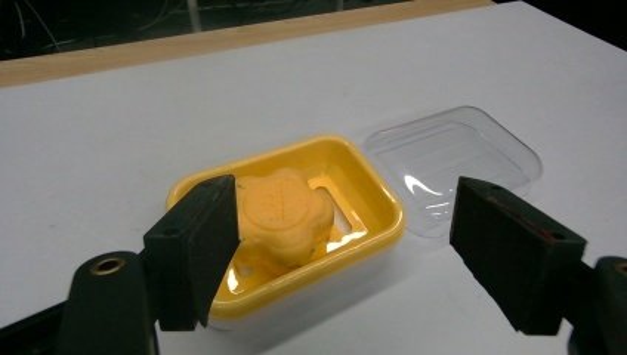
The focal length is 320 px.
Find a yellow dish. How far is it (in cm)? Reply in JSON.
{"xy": [368, 225], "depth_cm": 21.5}
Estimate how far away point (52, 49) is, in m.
1.351
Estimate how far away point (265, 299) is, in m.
0.157
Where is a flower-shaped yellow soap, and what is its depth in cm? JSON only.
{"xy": [284, 210], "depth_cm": 17.5}
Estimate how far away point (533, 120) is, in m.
0.324
